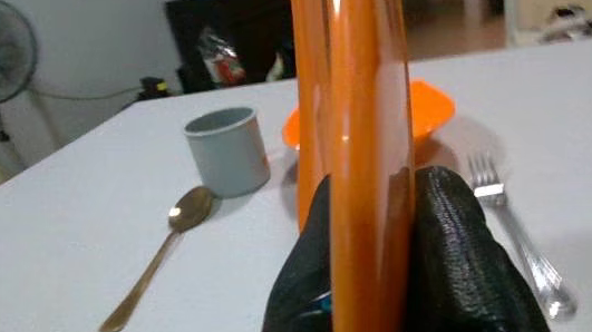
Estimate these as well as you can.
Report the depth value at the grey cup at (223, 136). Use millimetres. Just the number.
454
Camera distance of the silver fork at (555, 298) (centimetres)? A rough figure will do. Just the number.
28
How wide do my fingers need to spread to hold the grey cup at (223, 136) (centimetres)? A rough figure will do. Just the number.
7
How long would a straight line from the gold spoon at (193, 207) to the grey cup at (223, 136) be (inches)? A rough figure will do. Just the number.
3
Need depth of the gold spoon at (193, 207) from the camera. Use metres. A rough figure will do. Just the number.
0.46
